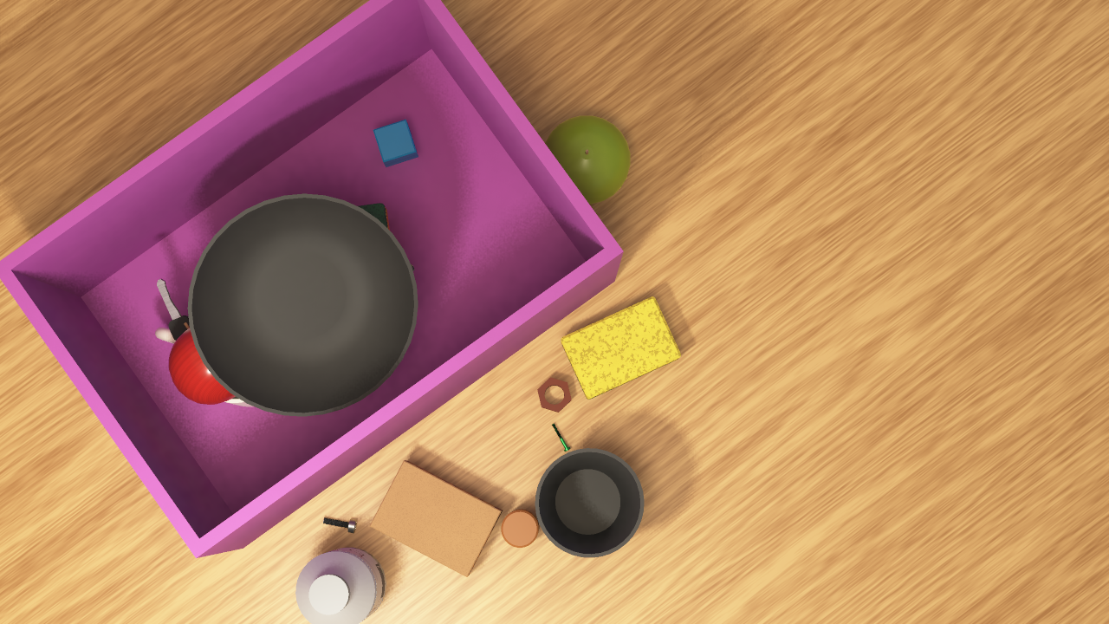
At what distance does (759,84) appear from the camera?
1.702 metres

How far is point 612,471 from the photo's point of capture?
1.639 metres

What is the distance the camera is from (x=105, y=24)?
1.706m

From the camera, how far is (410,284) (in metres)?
1.537

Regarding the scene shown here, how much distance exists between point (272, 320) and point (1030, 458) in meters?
0.635

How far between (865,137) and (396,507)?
50.0cm

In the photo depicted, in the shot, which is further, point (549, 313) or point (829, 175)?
point (829, 175)

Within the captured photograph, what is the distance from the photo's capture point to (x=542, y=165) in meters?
1.486

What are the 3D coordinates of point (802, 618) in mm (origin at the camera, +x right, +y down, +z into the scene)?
(205, 253, 1664)

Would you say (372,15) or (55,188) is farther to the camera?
(55,188)

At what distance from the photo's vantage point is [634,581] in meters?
1.667

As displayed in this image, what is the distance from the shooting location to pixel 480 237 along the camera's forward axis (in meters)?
1.688

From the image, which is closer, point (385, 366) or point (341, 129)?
point (385, 366)

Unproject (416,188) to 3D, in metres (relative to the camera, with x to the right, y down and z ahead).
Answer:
(-0.116, -0.104, 1.691)

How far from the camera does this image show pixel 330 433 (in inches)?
65.91

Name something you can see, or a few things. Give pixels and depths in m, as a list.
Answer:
- bowl [302,305]: 1.557 m
- sponge [620,347]: 1.655 m

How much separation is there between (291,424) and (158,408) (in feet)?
0.364

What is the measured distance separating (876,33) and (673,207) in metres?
0.227
